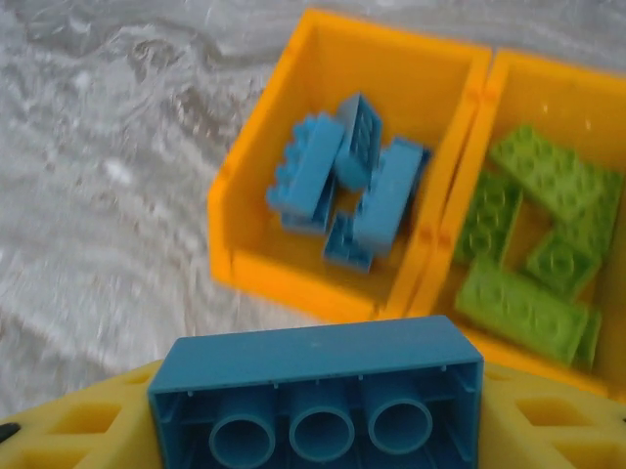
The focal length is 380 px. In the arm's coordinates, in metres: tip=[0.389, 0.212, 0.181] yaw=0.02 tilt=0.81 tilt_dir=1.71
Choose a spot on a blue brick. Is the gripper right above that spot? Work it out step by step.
Blue brick: at (377, 395)
Spot straight below the gripper: (318, 379)
Error right in the picture: about 0.014 m
Error up in the picture: about -0.003 m
Picture right, in the arm's axes = (cos(yaw), sin(yaw)) = (cos(0.02), sin(0.02)) = (1.000, 0.020)
Picture up, in the arm's axes = (-sin(yaw), cos(yaw)) = (-0.020, 1.000)
Move = error right * picture right + error up * picture up = 0.014 * (1.000, 0.020) + (-0.003) * (-0.020, 1.000) = (0.014, -0.003) m
New position = tip + move = (0.389, 0.212) + (0.014, -0.003) = (0.403, 0.209) m
Distance to move = sqrt(0.014^2 + (-0.003)^2) = 0.014 m
Lined up (within 0.02 m)? 0.014 < 0.02, so yes
